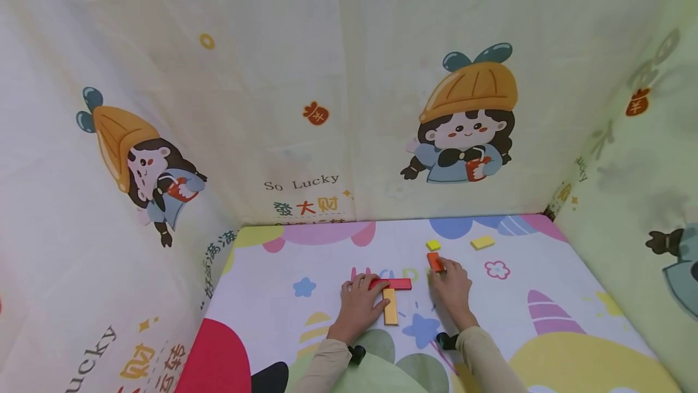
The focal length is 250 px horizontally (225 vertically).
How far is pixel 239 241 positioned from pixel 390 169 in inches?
21.05

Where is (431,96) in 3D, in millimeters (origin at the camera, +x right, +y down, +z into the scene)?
(180, -242, 553)

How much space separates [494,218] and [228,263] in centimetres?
83.8

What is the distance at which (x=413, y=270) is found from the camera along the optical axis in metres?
0.684

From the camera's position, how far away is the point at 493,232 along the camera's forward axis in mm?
752

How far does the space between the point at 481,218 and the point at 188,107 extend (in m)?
0.864

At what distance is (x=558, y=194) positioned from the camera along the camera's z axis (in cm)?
77.0

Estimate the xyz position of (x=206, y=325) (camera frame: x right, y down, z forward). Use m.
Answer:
(-0.353, 0.355, 0.620)

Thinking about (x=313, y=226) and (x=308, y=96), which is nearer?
(x=308, y=96)

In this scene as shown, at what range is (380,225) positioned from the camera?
0.812 m

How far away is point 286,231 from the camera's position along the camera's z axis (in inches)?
32.61

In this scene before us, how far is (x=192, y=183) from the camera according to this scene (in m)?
0.727

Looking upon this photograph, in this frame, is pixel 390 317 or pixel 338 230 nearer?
pixel 390 317

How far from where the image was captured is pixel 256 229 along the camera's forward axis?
850mm

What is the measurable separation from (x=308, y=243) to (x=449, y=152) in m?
0.498

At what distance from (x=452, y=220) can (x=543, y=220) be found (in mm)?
267

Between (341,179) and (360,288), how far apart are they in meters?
0.326

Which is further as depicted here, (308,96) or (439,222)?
(439,222)

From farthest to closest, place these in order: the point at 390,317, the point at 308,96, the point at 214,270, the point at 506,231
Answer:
1. the point at 214,270
2. the point at 506,231
3. the point at 390,317
4. the point at 308,96

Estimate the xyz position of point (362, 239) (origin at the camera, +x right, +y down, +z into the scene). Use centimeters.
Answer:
(3.8, 14.9, 77.7)

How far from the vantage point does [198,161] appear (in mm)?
665

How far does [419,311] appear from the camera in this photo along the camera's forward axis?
23.83 inches

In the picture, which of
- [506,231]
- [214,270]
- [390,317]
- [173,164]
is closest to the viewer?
[390,317]
